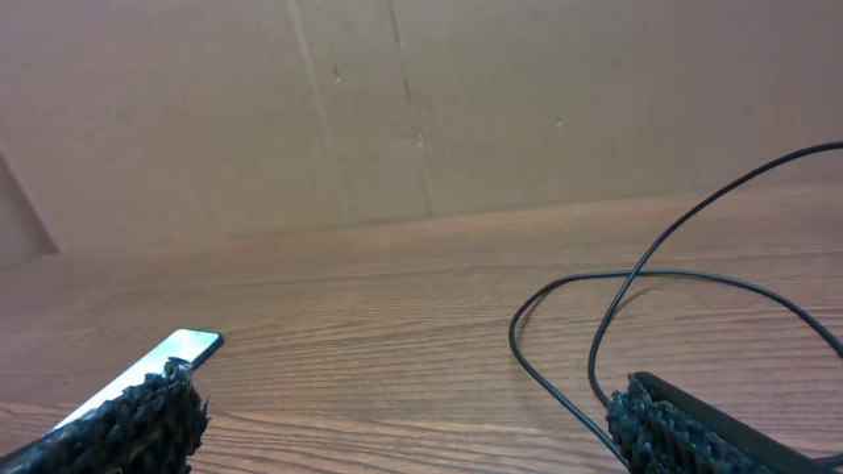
[request] Is the fingertip distance to the phone shorter than 100 centimeters?
(A) Yes
(B) No
[reply] A
